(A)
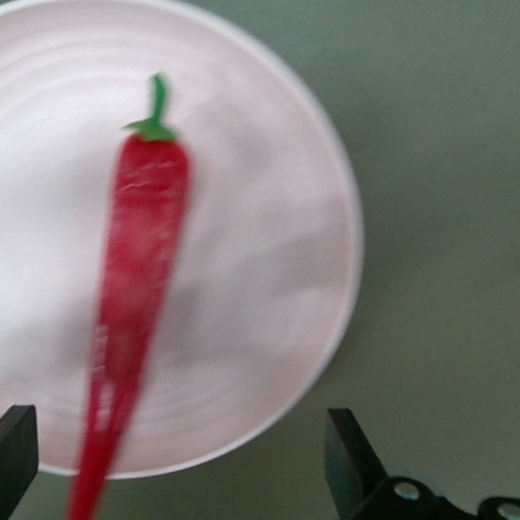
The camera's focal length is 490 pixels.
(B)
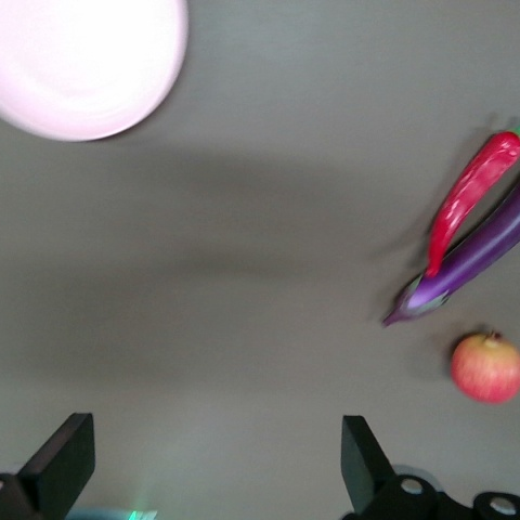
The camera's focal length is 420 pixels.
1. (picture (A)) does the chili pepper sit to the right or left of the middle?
left
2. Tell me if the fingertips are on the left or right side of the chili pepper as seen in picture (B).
left
